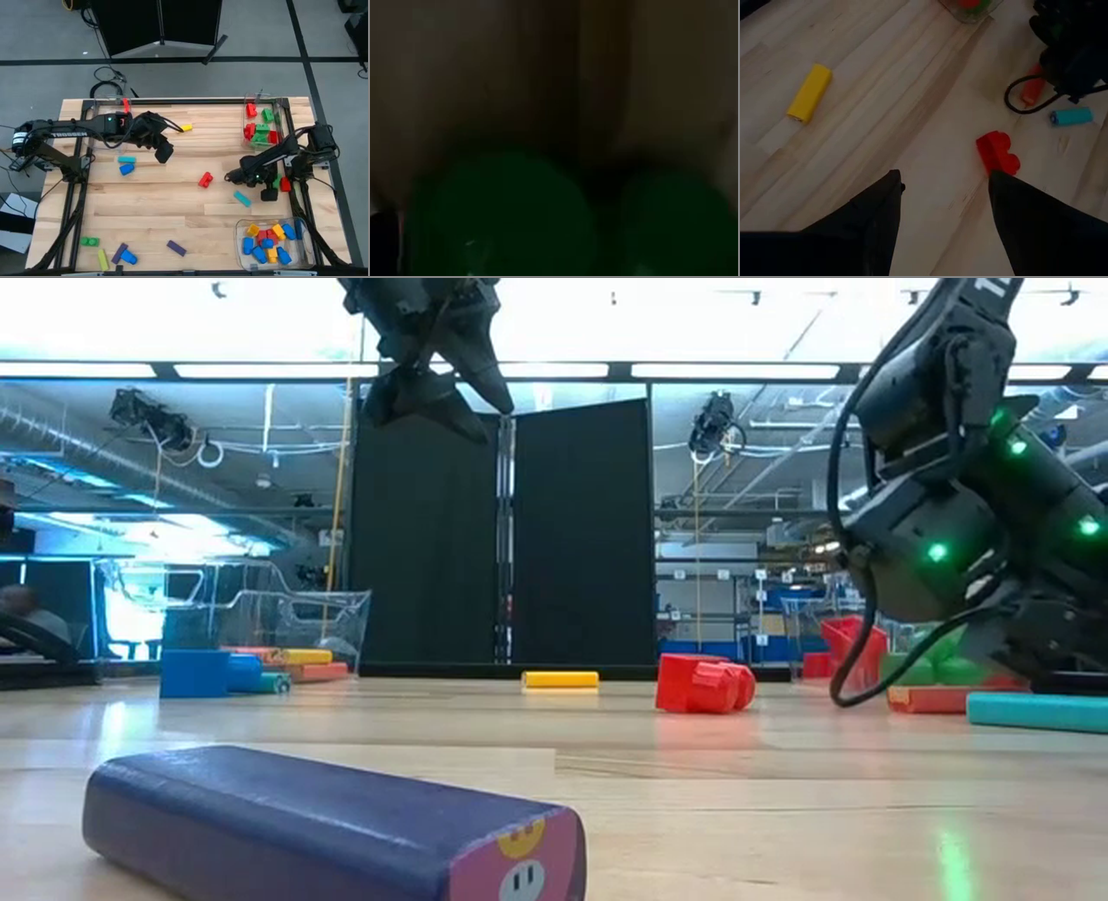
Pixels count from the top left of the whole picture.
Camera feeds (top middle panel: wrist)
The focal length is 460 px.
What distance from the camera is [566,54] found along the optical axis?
6.3 cm

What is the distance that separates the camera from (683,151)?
89 millimetres

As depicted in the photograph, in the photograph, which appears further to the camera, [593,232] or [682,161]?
[682,161]

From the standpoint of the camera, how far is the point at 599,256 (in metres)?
0.08

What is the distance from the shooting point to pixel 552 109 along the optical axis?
7.4 centimetres

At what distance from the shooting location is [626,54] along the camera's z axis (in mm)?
65

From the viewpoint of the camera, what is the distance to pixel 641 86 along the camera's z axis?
7.1 cm

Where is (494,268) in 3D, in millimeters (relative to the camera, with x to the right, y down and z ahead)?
(-8, 18, 63)

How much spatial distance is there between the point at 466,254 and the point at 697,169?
53mm

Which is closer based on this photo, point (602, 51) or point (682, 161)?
point (602, 51)

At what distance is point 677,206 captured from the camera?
3.09 inches

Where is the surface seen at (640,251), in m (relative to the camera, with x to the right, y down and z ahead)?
(0.013, 0.018, 0.073)

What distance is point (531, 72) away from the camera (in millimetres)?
66

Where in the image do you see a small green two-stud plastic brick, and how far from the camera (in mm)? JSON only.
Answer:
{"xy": [566, 254], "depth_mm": 66}

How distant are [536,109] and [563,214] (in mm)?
17

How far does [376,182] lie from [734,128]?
0.225ft

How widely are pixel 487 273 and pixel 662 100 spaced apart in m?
0.04

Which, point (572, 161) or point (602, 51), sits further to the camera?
point (572, 161)
